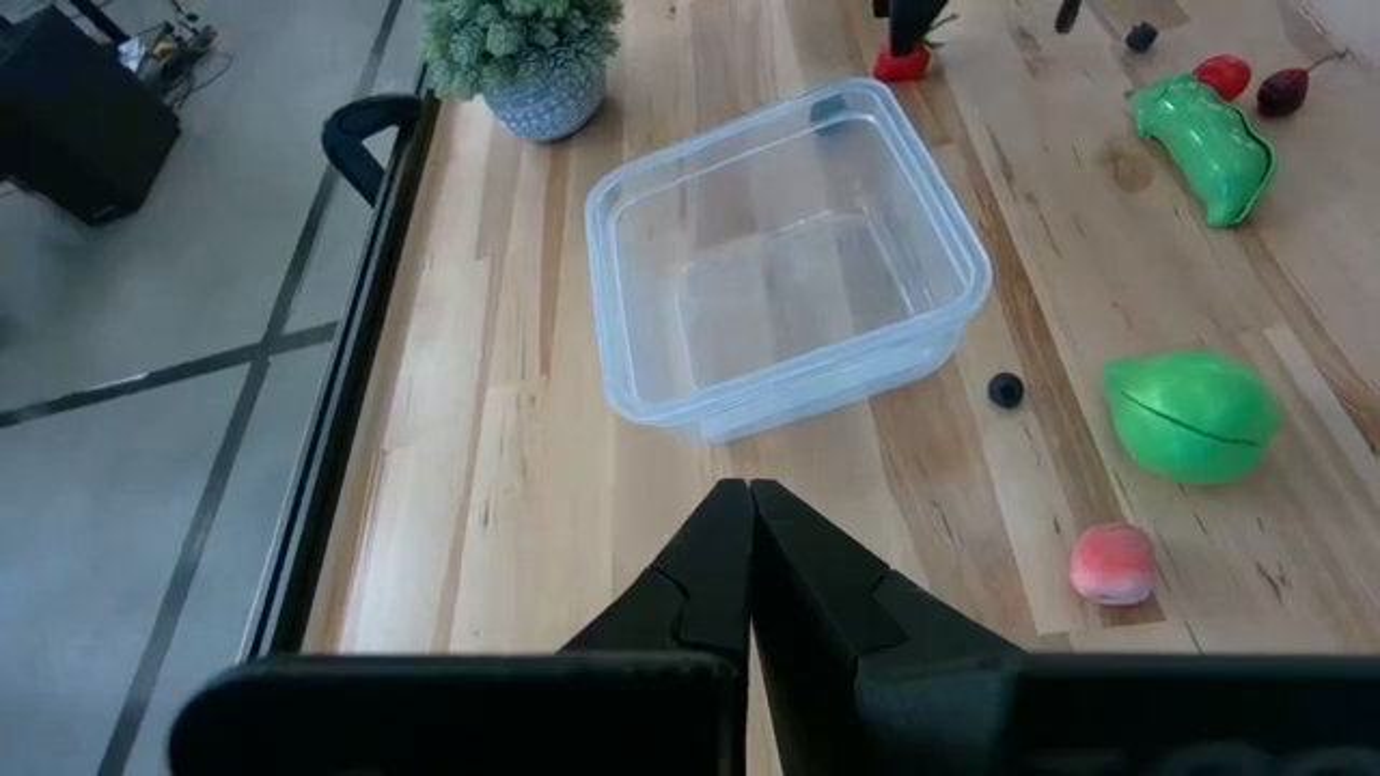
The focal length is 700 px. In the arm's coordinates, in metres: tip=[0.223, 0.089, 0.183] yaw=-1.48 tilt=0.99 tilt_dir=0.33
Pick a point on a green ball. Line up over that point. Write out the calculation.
Green ball: at (1195, 408)
Spot straight below the gripper: (900, 720)
Offset right in the picture ~ 0.120 m
Offset up in the picture ~ 0.086 m
Picture right, in the arm's axes = (cos(yaw), sin(yaw)) = (cos(-1.48), sin(-1.48)) = (0.091, -0.996)
Picture up, in the arm's axes = (-sin(yaw), cos(yaw)) = (0.996, 0.091)
Move = offset right * picture right + offset up * picture up = 0.120 * (0.091, -0.996) + 0.086 * (0.996, 0.091) = (0.097, -0.112) m
New position = tip + move = (0.223, 0.089) + (0.097, -0.112) = (0.320, -0.023) m
Distance to move = sqrt(0.097**2 + (-0.112)**2) = 0.148 m
Lined up already (within 0.02 m)? 0.148 >= 0.02, so no
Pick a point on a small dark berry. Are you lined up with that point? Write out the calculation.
Small dark berry: at (1003, 389)
Spot straight below the gripper: (900, 720)
Offset right in the picture ~ 0.066 m
Offset up in the picture ~ 0.130 m
Picture right, in the arm's axes = (cos(yaw), sin(yaw)) = (cos(-1.48), sin(-1.48)) = (0.091, -0.996)
Picture up, in the arm's axes = (-sin(yaw), cos(yaw)) = (0.996, 0.091)
Move = offset right * picture right + offset up * picture up = 0.066 * (0.091, -0.996) + 0.130 * (0.996, 0.091) = (0.135, -0.054) m
New position = tip + move = (0.223, 0.089) + (0.135, -0.054) = (0.358, 0.035) m
Distance to move = sqrt(0.135**2 + (-0.054)**2) = 0.145 m
Lined up (within 0.02 m)? 0.145 >= 0.02, so no
